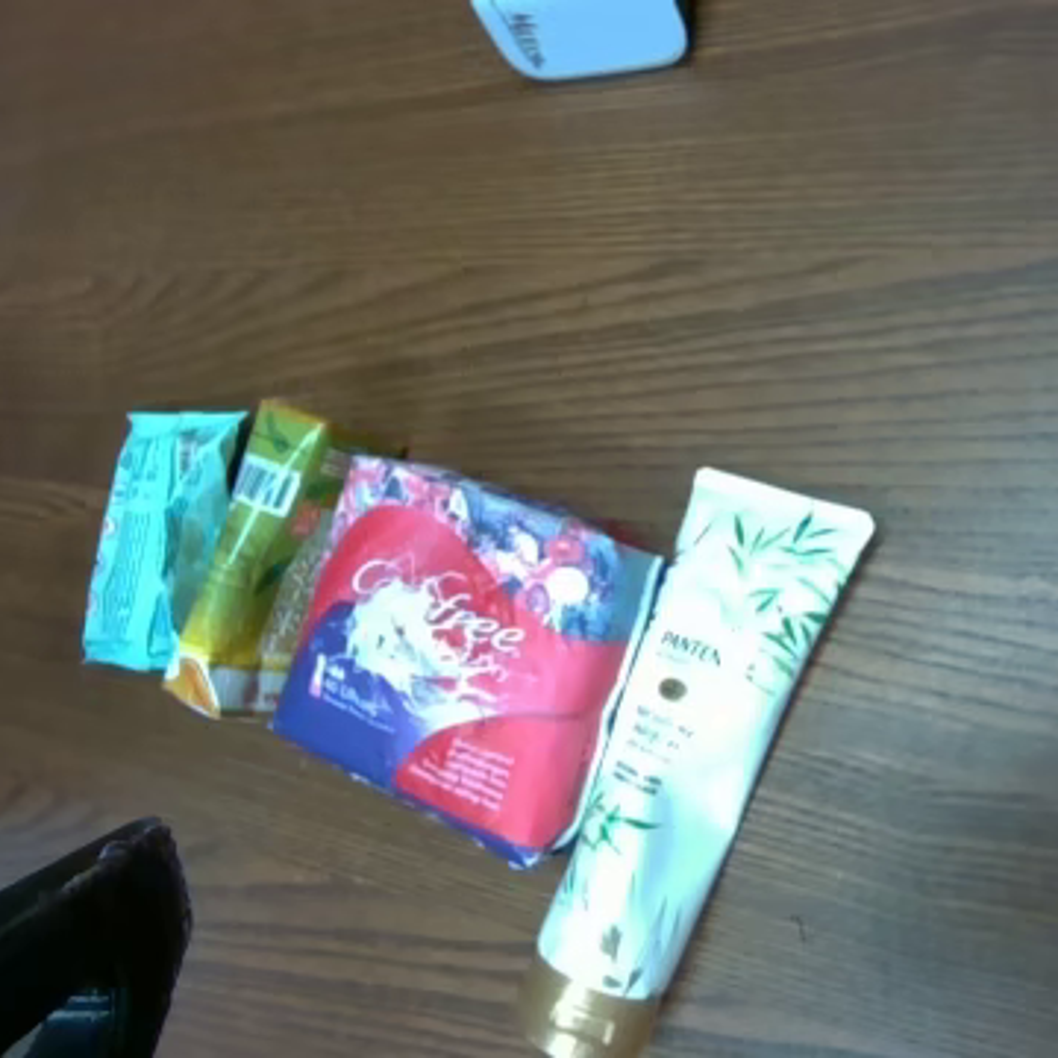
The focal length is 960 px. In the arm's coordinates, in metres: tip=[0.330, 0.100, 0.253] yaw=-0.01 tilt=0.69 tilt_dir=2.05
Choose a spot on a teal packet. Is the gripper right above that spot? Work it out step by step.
Teal packet: pixel (168, 498)
Going straight down, the gripper lands at: (913, 743)
Offset right in the image ≈ -0.342 m
Offset up in the image ≈ 0.109 m
Image right, in the arm's axes = (cos(yaw), sin(yaw)) = (cos(-0.01), sin(-0.01)) = (1.000, -0.010)
Image up, in the arm's axes = (-sin(yaw), cos(yaw)) = (0.010, 1.000)
Move = offset right × image right + offset up × image up = -0.342 × (1.000, -0.010) + 0.109 × (0.010, 1.000) = (-0.341, 0.112) m
Goal = tip + move = (0.330, 0.100) + (-0.341, 0.112) = (-0.011, 0.212) m
Length of the move = √((-0.341)² + 0.112²) = 0.359 m
Lined up (within 0.02 m)? 0.359 ≥ 0.02, so no
